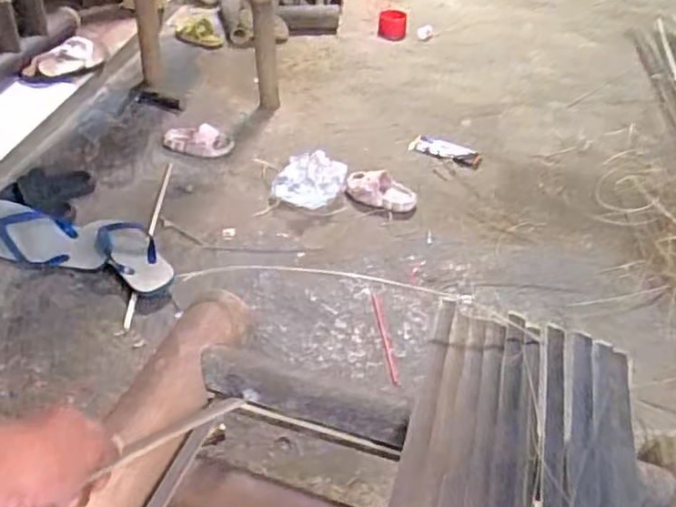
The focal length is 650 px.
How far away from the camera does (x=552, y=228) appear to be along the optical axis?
1.459 meters

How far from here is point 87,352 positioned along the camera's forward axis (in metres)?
1.137

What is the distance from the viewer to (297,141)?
5.759 ft

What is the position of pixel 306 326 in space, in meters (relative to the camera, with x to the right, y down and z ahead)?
(-0.060, 0.137, 1.220)

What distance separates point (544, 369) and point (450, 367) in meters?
0.100

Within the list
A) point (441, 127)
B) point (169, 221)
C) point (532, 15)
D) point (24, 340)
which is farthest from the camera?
point (532, 15)

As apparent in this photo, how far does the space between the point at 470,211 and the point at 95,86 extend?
107.9 centimetres

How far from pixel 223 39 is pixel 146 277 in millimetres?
1153

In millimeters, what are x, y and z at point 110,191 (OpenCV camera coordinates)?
(-540, -147, 1536)

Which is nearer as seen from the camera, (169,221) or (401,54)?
(169,221)

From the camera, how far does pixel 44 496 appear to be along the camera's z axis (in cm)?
40.1

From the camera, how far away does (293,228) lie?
4.780ft

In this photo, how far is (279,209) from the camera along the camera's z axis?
4.857 ft

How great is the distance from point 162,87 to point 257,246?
741 millimetres

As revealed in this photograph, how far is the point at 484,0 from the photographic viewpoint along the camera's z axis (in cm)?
242.8

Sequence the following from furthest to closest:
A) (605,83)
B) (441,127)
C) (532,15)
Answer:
(532,15) > (605,83) > (441,127)

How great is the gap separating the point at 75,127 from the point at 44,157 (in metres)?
0.137

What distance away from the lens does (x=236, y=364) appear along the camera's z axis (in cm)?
68.2

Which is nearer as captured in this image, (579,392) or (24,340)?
(579,392)

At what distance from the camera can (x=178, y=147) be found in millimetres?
1631

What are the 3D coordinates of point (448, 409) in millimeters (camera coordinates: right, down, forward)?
(110, 155, 646)

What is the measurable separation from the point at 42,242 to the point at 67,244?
5.0 cm
